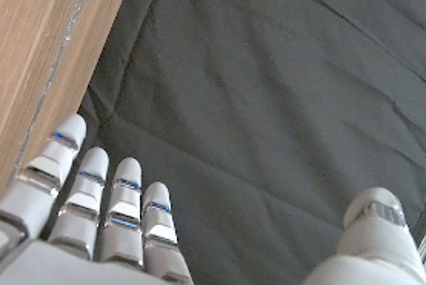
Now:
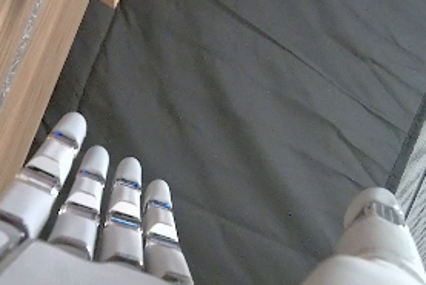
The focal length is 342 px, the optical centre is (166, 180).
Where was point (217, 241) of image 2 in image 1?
[261, 217]
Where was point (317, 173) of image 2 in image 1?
[369, 149]
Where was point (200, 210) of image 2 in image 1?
[245, 183]
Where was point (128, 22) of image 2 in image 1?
out of view
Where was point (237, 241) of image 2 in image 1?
[282, 217]
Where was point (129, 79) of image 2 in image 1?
[176, 45]
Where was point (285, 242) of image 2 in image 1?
[332, 221]
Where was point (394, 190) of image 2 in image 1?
out of view
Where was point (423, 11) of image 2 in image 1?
out of view
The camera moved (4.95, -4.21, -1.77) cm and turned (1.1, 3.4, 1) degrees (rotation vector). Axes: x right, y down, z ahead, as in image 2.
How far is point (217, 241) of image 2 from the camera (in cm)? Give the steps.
Same point in image 1: (261, 217)
Lens distortion: small, but non-square pixels can throw off triangulation
Depth ≈ 79.0 cm
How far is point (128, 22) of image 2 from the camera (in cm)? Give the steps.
Same point in image 1: out of view, so can't triangulate
Depth ≈ 69.3 cm
